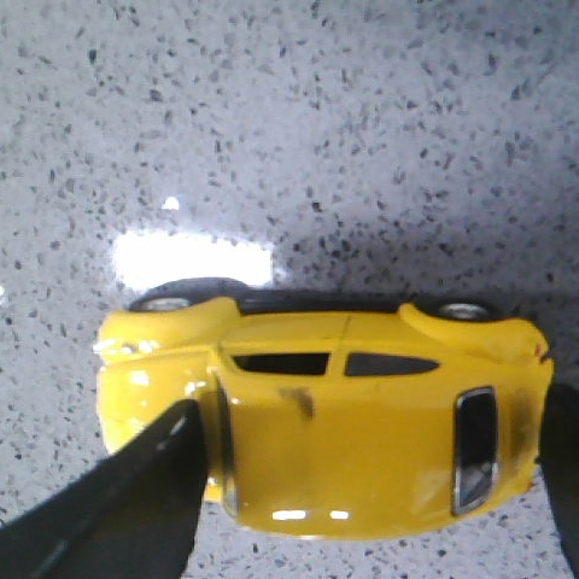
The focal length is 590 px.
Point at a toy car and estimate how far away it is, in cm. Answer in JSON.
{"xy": [364, 419], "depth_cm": 11.1}
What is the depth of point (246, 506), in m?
0.11
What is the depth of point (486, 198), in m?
0.14
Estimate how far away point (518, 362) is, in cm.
12.3
